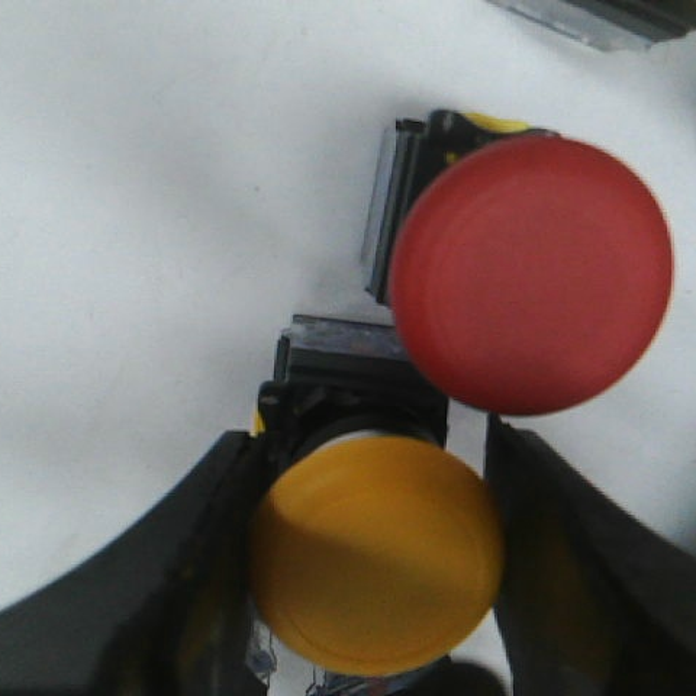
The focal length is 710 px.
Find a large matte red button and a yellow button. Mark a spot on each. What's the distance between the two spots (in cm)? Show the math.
Large matte red button: pixel (532, 268), depth ≈ 9.4 cm
Yellow button: pixel (377, 550), depth ≈ 10.4 cm
Offset in the image plane ≈ 4.5 cm
Depth offset = 10.4 - 9.4 = 1.0 cm
Straight-line distance = sqrt(offset in the image plane^2 + depth offset^2) = sqrt(4.5^2 + 1.0^2) = 4.6 cm
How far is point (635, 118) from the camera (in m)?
0.17
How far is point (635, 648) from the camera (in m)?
0.07
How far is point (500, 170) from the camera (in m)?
0.09
